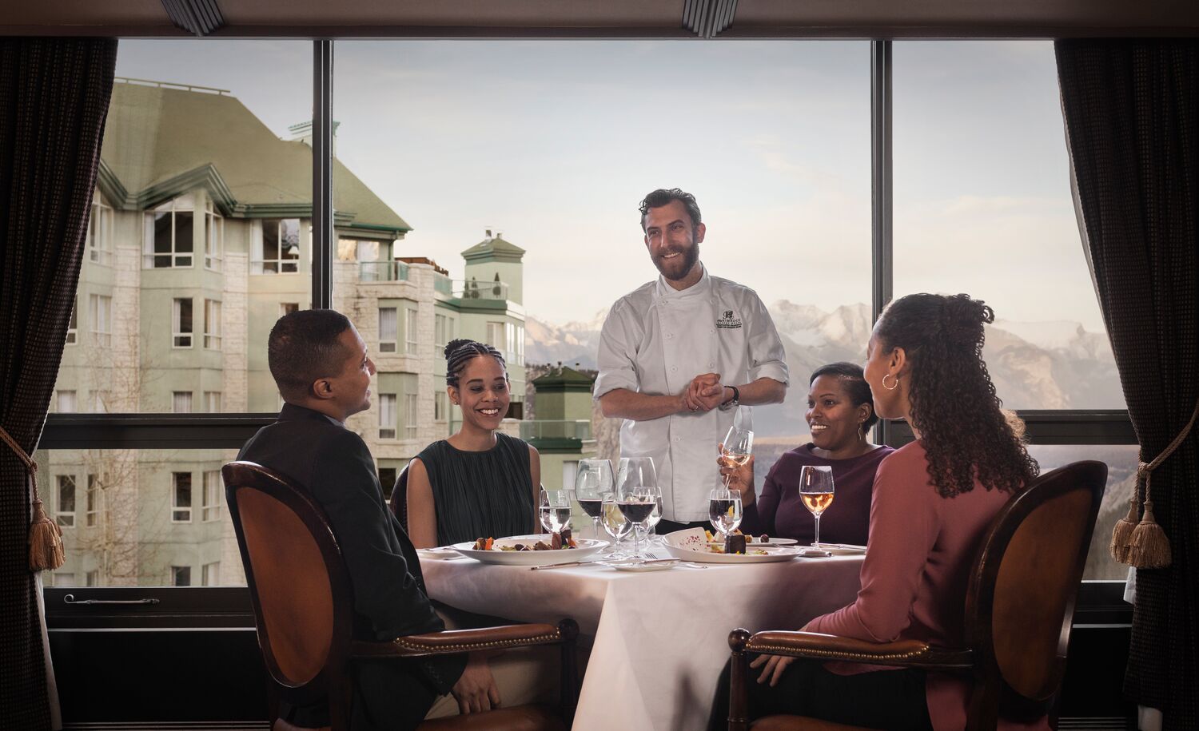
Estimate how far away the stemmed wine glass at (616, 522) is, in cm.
206.8
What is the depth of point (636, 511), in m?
2.021
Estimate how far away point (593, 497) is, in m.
2.101
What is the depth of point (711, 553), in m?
2.129
